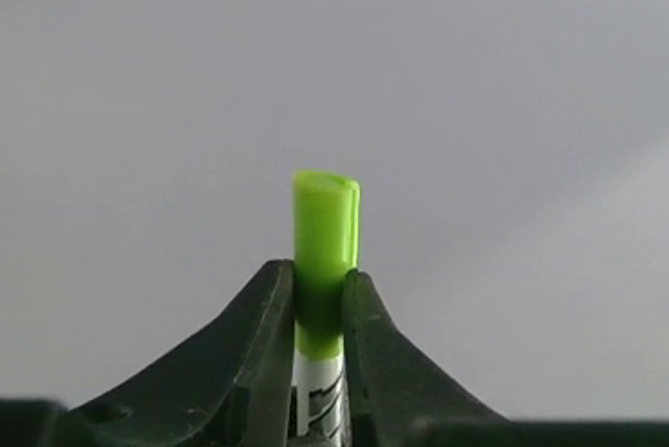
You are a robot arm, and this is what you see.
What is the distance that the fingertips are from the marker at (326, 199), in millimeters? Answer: approximately 24 mm
